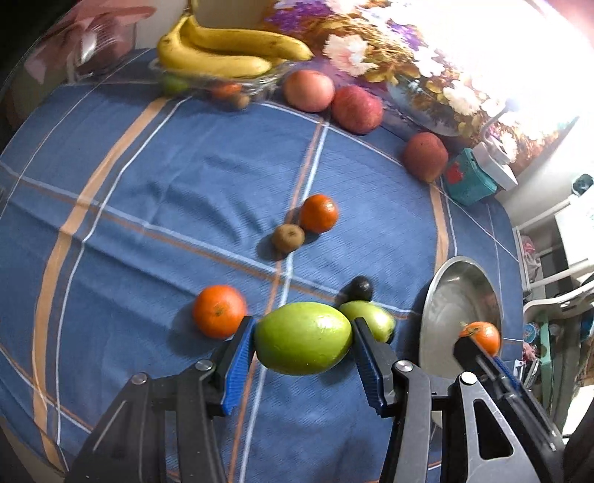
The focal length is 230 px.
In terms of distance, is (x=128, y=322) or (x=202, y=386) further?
(x=128, y=322)

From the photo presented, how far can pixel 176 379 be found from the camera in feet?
0.227

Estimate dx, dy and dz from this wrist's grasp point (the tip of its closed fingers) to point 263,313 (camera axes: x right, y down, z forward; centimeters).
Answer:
(-3.1, 0.9, 5.4)

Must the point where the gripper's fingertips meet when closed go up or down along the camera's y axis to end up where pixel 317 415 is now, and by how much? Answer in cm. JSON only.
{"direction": "down", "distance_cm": 10.4}

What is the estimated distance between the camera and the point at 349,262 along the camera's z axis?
226 millimetres

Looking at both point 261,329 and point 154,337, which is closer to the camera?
point 261,329

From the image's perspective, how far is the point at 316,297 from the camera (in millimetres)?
204

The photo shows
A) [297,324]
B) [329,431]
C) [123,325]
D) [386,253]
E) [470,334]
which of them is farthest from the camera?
[386,253]

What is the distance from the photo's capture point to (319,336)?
3.83 inches

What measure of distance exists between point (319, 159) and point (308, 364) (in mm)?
231

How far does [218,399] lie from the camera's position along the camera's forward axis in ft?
0.202

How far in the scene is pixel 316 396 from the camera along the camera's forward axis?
0.176 metres

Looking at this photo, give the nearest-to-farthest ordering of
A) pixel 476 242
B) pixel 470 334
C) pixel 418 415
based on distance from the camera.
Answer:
pixel 418 415, pixel 470 334, pixel 476 242

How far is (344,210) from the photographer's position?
24.2cm

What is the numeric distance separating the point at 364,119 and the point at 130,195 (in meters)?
0.304

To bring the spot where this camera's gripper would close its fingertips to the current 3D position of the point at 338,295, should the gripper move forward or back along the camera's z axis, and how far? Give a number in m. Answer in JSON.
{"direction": "forward", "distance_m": 0.081}

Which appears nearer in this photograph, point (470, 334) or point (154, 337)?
point (470, 334)

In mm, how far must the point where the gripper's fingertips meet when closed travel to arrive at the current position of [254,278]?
74

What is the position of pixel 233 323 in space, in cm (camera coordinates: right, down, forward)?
(-4.7, 4.4, 15.2)

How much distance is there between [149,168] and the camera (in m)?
0.185

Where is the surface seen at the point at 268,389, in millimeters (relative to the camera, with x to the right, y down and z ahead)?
(-27, 106, 166)

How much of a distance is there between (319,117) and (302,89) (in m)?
0.051

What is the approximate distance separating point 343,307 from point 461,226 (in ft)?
0.950

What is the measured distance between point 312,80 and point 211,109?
0.455ft

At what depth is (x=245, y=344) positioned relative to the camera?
0.093m

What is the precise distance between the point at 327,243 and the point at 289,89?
22.3cm

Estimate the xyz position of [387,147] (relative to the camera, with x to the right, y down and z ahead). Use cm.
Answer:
(13.8, -18.2, 31.4)
